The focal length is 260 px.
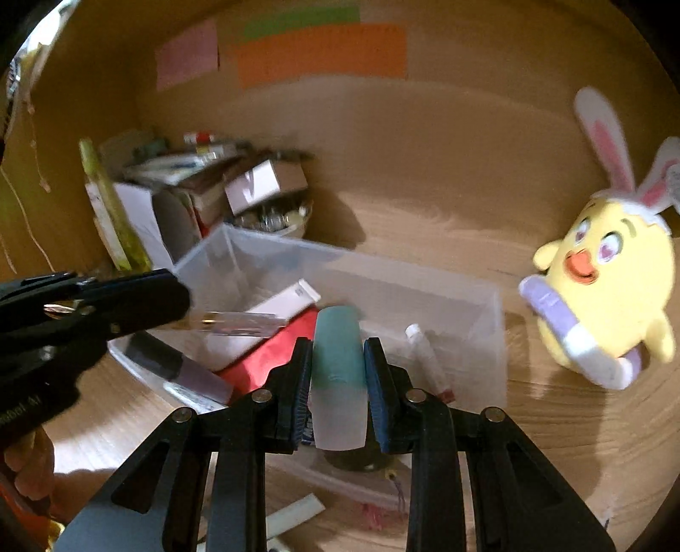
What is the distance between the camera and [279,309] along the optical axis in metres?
0.216

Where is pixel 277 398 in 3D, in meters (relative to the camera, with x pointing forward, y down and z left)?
(0.078, 0.037, 0.019)

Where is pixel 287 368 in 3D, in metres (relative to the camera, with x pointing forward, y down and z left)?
(0.096, 0.033, 0.018)

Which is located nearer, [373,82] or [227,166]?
[373,82]

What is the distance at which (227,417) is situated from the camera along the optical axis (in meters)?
0.072

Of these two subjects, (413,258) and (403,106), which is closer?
(403,106)

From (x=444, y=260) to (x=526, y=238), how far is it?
0.114 meters

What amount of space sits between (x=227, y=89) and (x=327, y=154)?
17.1cm

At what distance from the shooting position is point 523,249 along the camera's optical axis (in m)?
0.263

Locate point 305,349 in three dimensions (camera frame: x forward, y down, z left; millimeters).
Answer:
(110, 29, 13)

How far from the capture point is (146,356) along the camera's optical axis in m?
0.142

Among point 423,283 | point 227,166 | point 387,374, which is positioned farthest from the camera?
point 227,166

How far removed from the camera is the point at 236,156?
27.2cm

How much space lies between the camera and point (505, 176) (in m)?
0.221

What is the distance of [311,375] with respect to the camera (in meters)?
0.108

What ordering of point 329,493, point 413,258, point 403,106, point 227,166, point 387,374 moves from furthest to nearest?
1. point 413,258
2. point 227,166
3. point 403,106
4. point 329,493
5. point 387,374

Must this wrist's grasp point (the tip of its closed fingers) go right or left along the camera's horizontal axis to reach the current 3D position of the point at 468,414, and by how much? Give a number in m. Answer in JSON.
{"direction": "right", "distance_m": 0.043}

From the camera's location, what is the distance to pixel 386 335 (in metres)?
0.236

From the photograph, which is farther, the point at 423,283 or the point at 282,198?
the point at 282,198

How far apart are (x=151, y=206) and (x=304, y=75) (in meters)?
0.217

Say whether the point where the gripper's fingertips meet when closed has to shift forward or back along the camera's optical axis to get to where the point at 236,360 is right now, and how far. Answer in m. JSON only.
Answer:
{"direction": "forward", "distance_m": 0.070}

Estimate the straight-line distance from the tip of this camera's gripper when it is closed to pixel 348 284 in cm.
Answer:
10.4

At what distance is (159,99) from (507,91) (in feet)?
1.614

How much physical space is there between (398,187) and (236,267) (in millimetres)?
201

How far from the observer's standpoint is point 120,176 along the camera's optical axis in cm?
25.5

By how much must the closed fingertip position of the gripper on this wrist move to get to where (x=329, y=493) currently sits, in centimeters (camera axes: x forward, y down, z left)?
(0.9, 10.8, 0.5)

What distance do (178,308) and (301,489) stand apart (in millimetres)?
146
